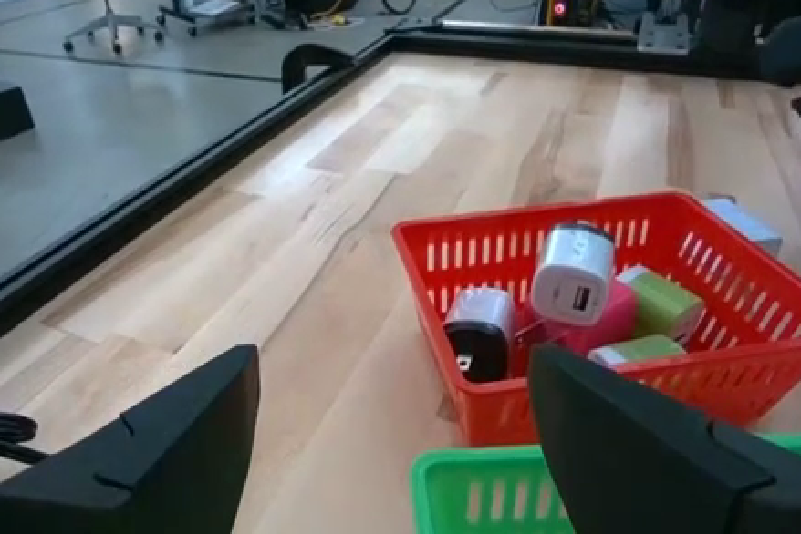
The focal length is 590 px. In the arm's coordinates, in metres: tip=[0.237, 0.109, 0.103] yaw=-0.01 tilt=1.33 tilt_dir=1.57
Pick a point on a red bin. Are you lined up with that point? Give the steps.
Red bin: at (613, 323)
Spot straight below the gripper: below the picture
Offset right in the picture ≈ 0.103 m
Offset up in the picture ≈ 0.122 m
Picture right, in the arm's axes = (cos(yaw), sin(yaw)) = (cos(-0.01), sin(-0.01)) = (1.000, -0.010)
Picture up, in the arm's axes = (-sin(yaw), cos(yaw)) = (0.010, 1.000)
Move = offset right × picture right + offset up × picture up = 0.103 × (1.000, -0.010) + 0.122 × (0.010, 1.000) = (0.104, 0.121) m
Goal = tip + move = (0.237, 0.109) + (0.104, 0.121) = (0.341, 0.230) m
Length of the move = √(0.104² + 0.121²) = 0.160 m
Lined up (within 0.02 m)? 0.160 ≥ 0.02, so no
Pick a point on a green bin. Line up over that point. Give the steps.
Green bin: at (500, 516)
Spot straight below the gripper: below the picture
Offset right in the picture ≈ 0.033 m
Offset up in the picture ≈ 0.027 m
Picture right, in the arm's axes = (cos(yaw), sin(yaw)) = (cos(-0.01), sin(-0.01)) = (1.000, -0.010)
Picture up, in the arm's axes = (-sin(yaw), cos(yaw)) = (0.010, 1.000)
Move = offset right × picture right + offset up × picture up = 0.033 × (1.000, -0.010) + 0.027 × (0.010, 1.000) = (0.033, 0.027) m
Goal = tip + move = (0.237, 0.109) + (0.033, 0.027) = (0.270, 0.136) m
Length of the move = √(0.033² + 0.027²) = 0.043 m
Lined up already (within 0.02 m)? 0.043 ≥ 0.02, so no
